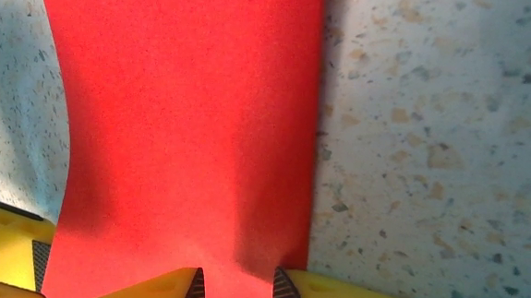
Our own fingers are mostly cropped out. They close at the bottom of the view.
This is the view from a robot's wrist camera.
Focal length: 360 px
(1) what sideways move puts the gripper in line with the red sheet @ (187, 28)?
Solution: 0.5 in left
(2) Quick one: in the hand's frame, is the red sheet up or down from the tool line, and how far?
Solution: 2.4 in up
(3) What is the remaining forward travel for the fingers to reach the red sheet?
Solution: 0.9 in
